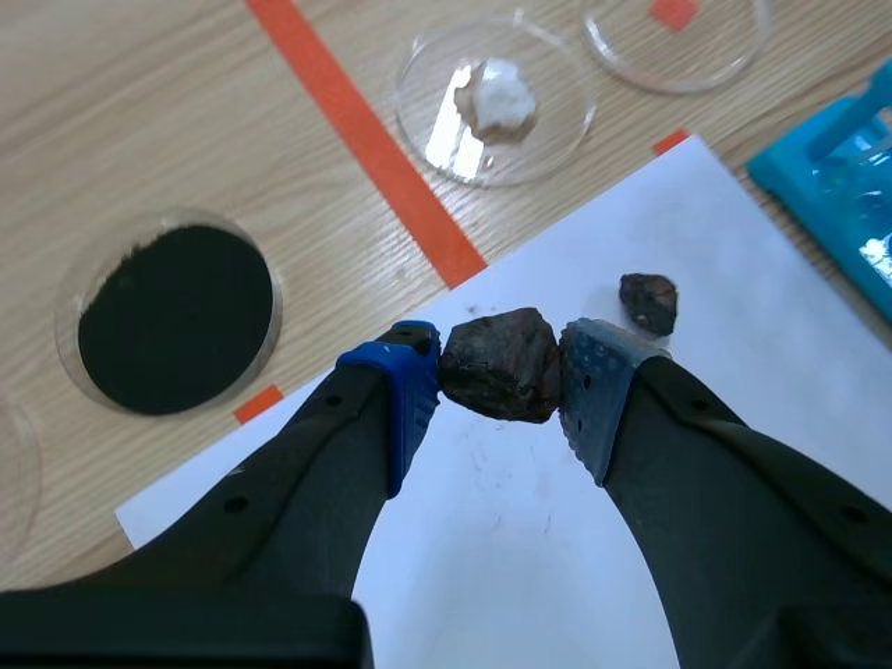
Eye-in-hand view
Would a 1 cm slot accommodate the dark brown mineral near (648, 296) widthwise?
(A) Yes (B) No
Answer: B
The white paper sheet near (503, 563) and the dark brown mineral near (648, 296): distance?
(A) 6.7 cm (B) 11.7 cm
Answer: B
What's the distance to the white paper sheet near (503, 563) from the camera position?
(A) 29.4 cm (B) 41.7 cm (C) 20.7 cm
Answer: C
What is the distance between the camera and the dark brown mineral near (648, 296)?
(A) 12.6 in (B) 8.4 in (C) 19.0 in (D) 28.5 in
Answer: B
